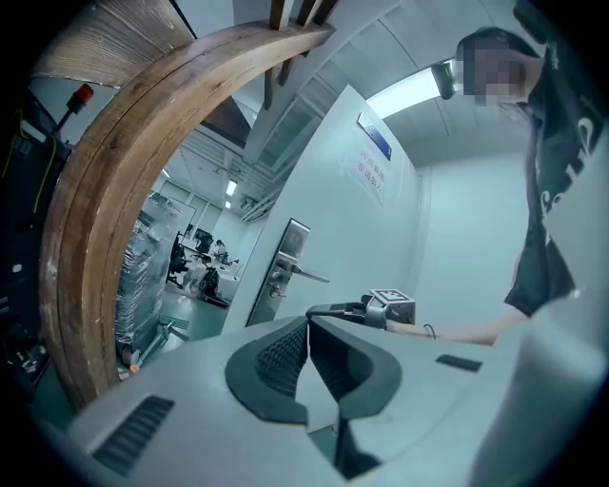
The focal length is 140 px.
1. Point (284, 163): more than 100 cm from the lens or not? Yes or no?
Yes.
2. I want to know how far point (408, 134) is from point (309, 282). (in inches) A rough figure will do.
69 in.
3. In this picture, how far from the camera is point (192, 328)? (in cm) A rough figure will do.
114 cm.
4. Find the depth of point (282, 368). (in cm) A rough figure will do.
7 cm.
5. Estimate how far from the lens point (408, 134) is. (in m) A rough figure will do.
1.08 m.
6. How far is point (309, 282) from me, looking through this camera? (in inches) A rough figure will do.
16 in.
